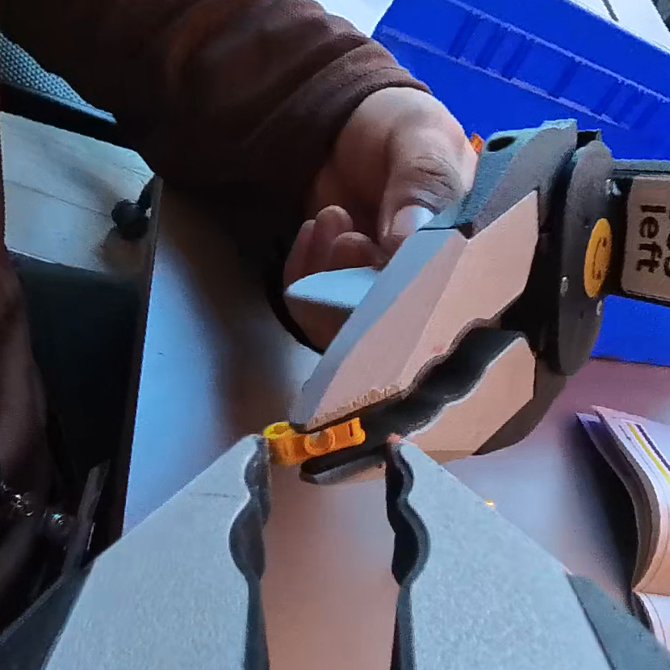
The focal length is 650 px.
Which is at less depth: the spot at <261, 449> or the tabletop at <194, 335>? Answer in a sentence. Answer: Depth-wise, of the spot at <261, 449> and the tabletop at <194, 335>, the nearer is the spot at <261, 449>.
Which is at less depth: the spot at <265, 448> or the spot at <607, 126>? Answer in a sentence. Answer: Depth-wise, of the spot at <265, 448> and the spot at <607, 126>, the nearer is the spot at <265, 448>.
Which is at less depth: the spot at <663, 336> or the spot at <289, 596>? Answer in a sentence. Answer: Depth-wise, of the spot at <663, 336> and the spot at <289, 596>, the nearer is the spot at <289, 596>.
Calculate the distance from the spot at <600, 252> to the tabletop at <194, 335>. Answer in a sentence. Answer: Going straight from the spot at <600, 252> to the tabletop at <194, 335> covers 16.5 cm.
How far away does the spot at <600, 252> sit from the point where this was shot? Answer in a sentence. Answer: From the lens, the spot at <600, 252> is about 23.8 cm away.
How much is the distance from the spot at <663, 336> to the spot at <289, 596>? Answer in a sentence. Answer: The distance of the spot at <663, 336> from the spot at <289, 596> is about 31.7 cm.
